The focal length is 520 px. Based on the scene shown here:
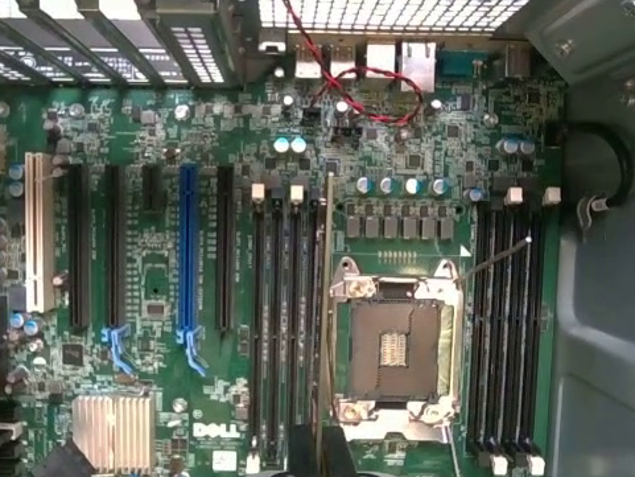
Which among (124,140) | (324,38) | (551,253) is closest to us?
(324,38)

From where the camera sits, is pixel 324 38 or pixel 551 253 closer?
pixel 324 38

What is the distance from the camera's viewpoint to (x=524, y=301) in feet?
0.991

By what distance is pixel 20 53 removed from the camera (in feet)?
0.745

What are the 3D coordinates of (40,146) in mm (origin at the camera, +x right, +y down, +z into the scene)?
(-155, -52, 280)

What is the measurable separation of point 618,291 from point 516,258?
0.175 ft

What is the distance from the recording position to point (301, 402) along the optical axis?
11.64 inches

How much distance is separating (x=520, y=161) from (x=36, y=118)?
10.73 inches

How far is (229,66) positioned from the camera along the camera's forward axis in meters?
0.247

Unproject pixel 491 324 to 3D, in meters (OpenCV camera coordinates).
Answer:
(0.098, 0.049, 0.302)

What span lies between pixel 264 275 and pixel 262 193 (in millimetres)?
49

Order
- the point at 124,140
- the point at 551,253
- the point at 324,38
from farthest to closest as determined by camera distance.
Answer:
1. the point at 551,253
2. the point at 124,140
3. the point at 324,38

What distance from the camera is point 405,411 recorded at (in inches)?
11.74

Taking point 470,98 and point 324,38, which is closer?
point 324,38

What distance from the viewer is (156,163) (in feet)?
0.937

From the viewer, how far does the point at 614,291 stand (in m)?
0.264

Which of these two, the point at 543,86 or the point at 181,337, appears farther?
the point at 543,86

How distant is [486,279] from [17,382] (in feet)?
0.890

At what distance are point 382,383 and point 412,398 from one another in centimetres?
1.9

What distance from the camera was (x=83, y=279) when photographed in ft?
0.924

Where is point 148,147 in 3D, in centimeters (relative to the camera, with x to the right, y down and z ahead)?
(-9.5, -5.1, 28.5)

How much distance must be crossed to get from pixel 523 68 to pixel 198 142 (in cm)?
17.5

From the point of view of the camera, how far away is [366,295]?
295mm
